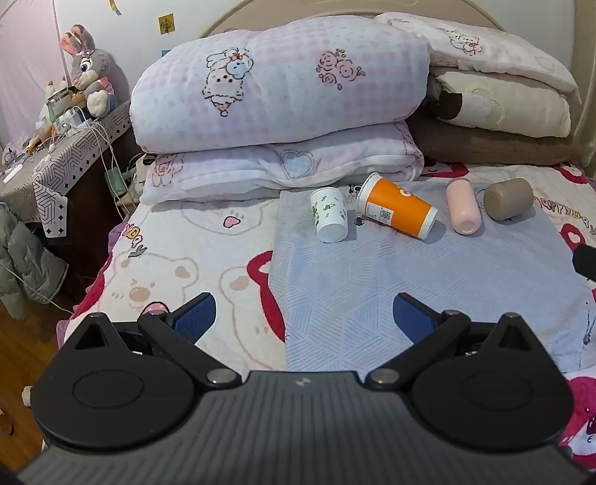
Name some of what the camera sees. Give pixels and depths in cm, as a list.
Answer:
- white cup (328, 215): 46.3 cm

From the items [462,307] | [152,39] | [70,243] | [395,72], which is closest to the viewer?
[462,307]

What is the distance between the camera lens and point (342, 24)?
45.7 centimetres

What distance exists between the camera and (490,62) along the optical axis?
0.47 metres

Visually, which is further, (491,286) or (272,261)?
(272,261)

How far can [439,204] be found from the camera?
520 mm

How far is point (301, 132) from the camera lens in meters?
0.52

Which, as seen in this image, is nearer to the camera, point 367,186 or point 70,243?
point 367,186

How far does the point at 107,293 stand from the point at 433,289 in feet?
1.96

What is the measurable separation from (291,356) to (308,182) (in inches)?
13.81

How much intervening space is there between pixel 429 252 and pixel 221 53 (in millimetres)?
548

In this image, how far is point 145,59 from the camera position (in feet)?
3.03

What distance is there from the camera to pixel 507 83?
1.612 ft

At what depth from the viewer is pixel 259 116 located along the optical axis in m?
0.48

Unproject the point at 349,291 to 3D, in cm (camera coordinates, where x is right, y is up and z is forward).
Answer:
(7.1, -9.3, 40.9)

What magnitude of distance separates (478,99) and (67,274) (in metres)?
1.76

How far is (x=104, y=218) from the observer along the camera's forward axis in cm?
104.7

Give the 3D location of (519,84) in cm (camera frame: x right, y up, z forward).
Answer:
(57.5, 38.5, 48.7)
